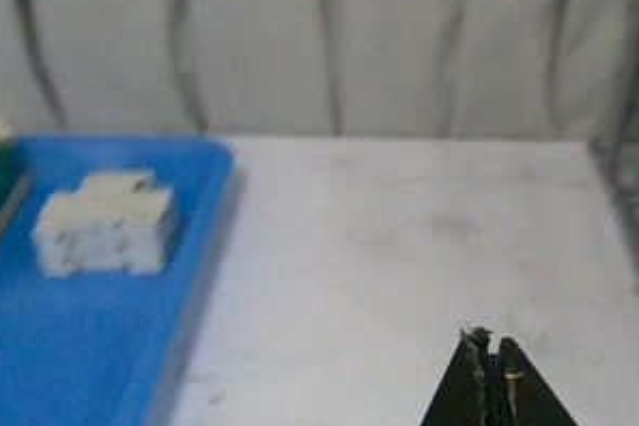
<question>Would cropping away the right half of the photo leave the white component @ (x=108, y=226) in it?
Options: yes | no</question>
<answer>yes</answer>
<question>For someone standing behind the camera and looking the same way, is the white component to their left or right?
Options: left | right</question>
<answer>left</answer>
